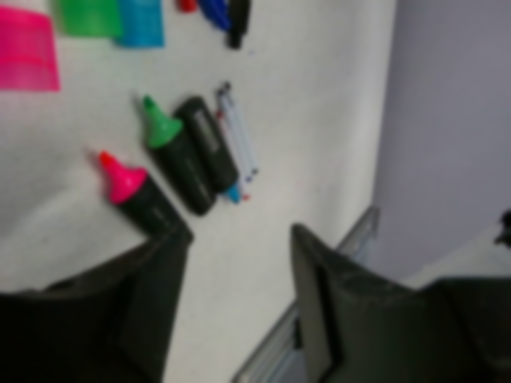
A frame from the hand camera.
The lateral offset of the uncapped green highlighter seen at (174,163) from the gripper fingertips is 4.3 centimeters left.
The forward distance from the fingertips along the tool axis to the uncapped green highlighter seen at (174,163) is 6.0 centimeters.
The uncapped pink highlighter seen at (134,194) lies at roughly 17.9 centimeters from the camera.
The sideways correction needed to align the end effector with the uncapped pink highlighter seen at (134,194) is 6.1 centimeters left.
